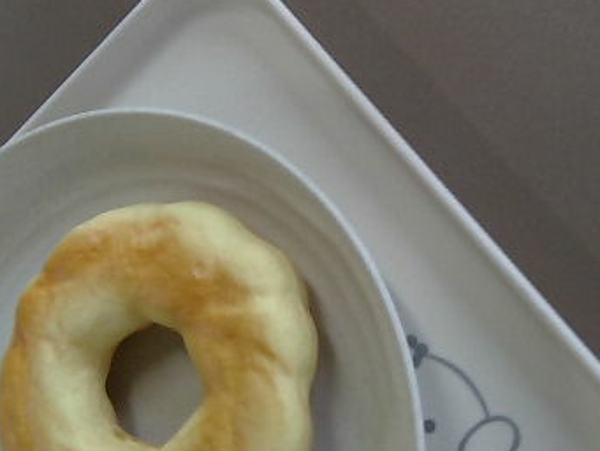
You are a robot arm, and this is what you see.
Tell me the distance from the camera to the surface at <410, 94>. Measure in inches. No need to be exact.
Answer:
10 in
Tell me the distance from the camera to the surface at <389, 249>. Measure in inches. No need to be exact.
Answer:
9 in
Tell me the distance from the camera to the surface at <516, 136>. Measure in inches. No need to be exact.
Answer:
9 in
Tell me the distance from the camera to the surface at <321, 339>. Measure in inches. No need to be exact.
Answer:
9 in
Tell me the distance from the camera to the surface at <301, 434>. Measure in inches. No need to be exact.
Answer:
8 in
